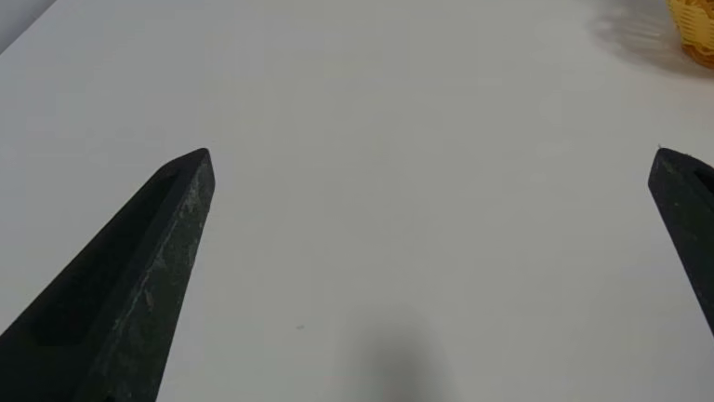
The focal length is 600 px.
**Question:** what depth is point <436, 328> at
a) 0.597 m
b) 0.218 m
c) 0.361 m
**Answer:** b

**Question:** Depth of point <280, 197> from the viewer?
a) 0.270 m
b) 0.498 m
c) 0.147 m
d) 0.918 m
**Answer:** a

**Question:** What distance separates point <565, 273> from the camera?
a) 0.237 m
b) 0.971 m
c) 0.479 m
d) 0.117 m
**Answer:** a

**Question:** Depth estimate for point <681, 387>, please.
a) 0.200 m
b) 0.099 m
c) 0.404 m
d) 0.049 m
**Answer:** a

